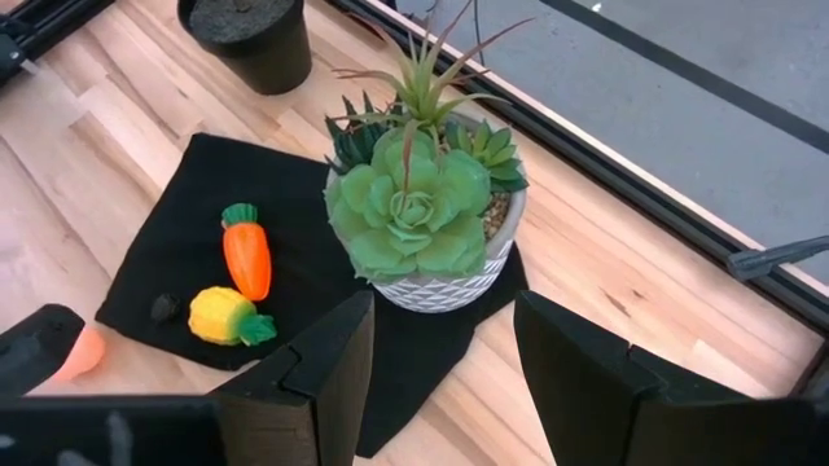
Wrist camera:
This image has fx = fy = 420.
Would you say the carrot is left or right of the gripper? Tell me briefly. Hmm, left.
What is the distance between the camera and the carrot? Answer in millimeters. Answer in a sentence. I'd say 377 mm.
